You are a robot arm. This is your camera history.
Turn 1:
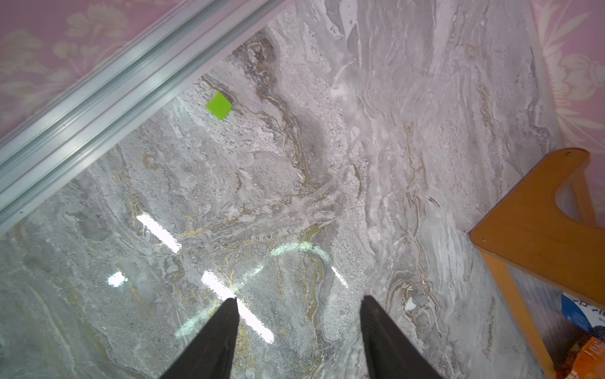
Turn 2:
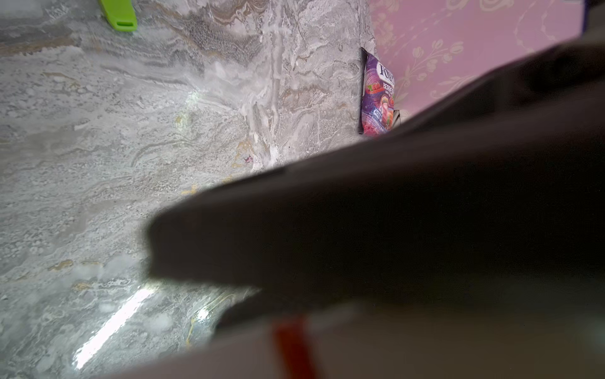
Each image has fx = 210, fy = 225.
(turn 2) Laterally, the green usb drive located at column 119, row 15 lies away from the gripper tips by 5.2 inches left.
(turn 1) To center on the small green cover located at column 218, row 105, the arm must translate left.
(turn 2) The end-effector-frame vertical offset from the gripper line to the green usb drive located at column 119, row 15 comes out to 4.8 inches up.
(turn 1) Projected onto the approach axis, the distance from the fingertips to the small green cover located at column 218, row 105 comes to 5.6 inches.
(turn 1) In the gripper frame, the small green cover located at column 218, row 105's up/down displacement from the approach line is 2.4 inches up.
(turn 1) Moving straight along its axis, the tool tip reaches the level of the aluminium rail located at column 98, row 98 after 5.4 inches.
